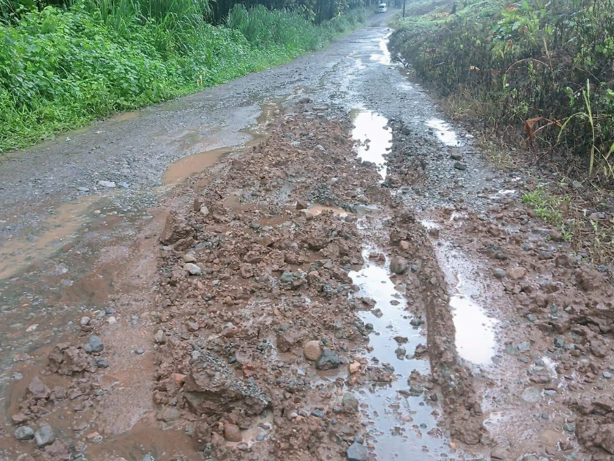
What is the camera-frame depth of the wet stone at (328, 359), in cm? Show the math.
Edges: (316, 362), (341, 362)
Actual span across the view ≈ 12.9 cm
Apparent span = 341 - 316 = 25 px
Focal length ≈ 510 px
Distance from the camera = focal length * actual span / apparent span = 510 * 12.9 / 25 = 263.2 cm
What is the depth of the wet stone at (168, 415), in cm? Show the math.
Edges: (156, 415), (180, 415)
Actual span across the view ≈ 11.0 cm
Apparent span = 180 - 156 = 24 px
Distance from the camera = focal length * actual span / apparent span = 510 * 11.0 / 24 = 233.8 cm
